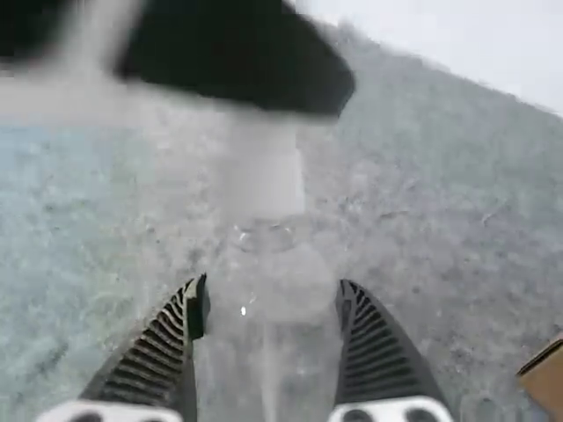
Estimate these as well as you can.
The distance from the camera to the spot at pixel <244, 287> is 23 centimetres.
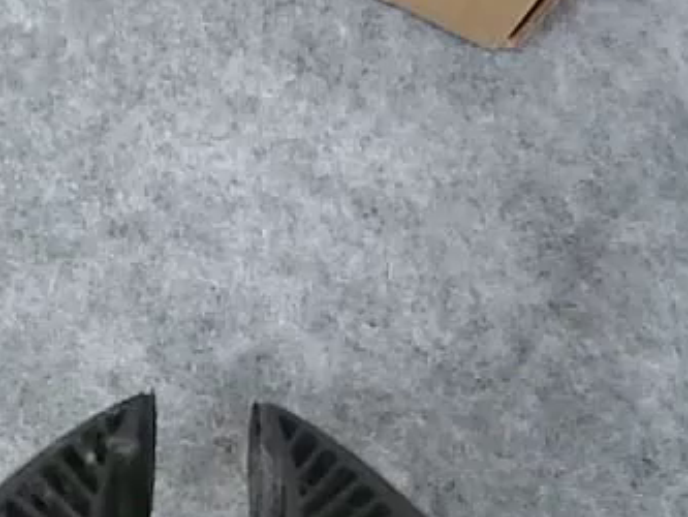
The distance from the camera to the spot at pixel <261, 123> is 17 centimetres.
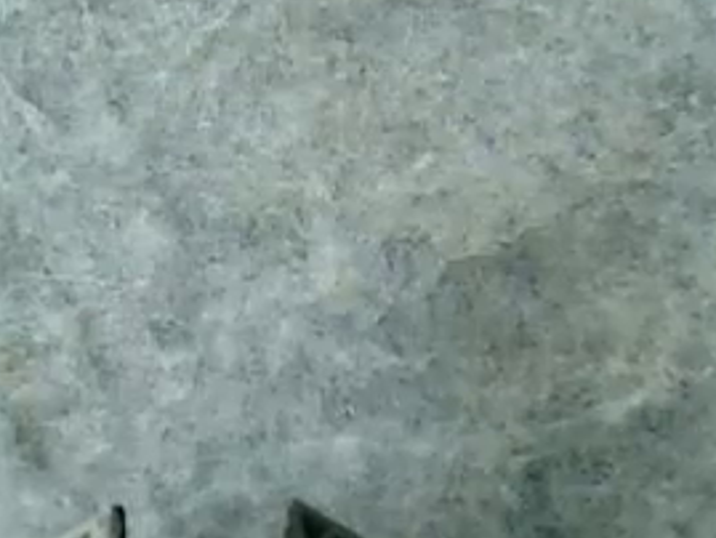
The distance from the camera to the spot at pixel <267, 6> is 20 centimetres.
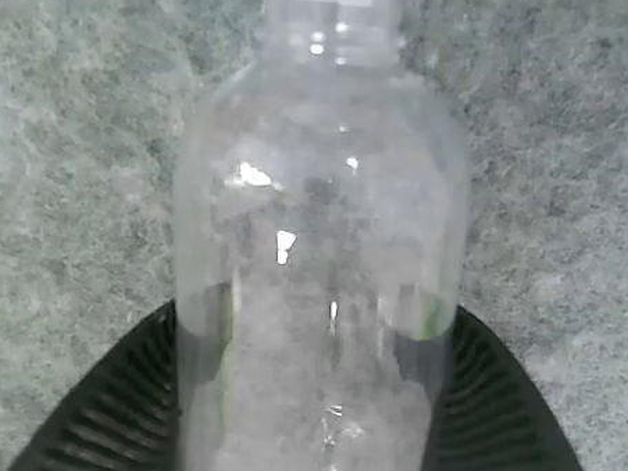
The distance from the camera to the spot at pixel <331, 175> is 13 centimetres.
